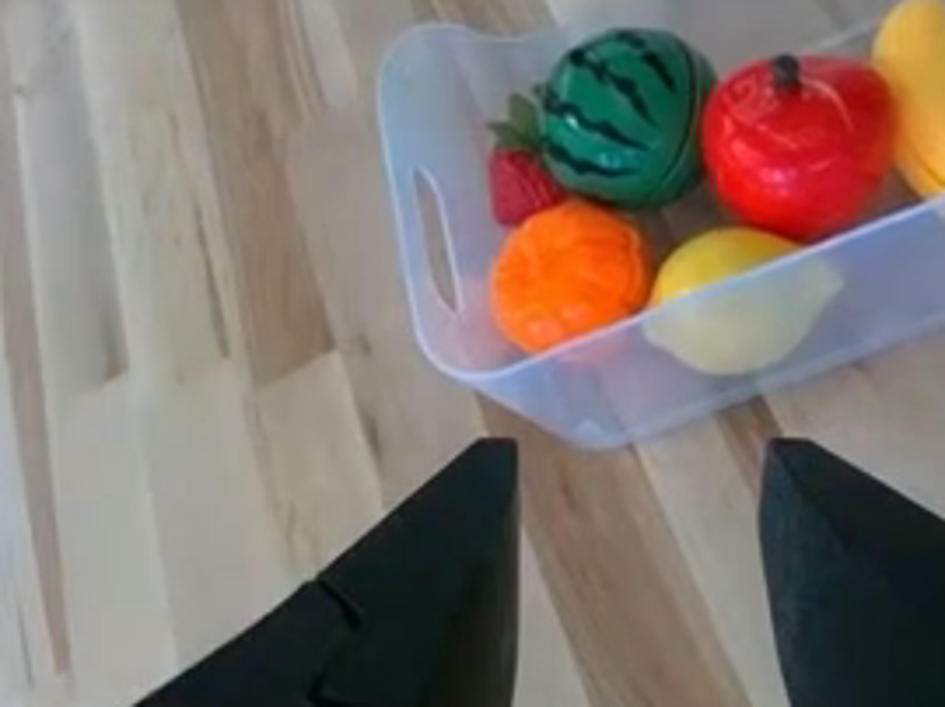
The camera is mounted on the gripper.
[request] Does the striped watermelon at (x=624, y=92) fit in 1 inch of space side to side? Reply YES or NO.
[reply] NO
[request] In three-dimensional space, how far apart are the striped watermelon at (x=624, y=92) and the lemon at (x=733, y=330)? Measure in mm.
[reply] 87 millimeters
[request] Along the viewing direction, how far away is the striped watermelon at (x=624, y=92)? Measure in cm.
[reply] 34.5 centimeters
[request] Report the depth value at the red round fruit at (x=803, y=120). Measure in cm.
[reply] 32.5 centimeters
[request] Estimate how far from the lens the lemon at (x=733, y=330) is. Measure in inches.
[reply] 11.9 inches
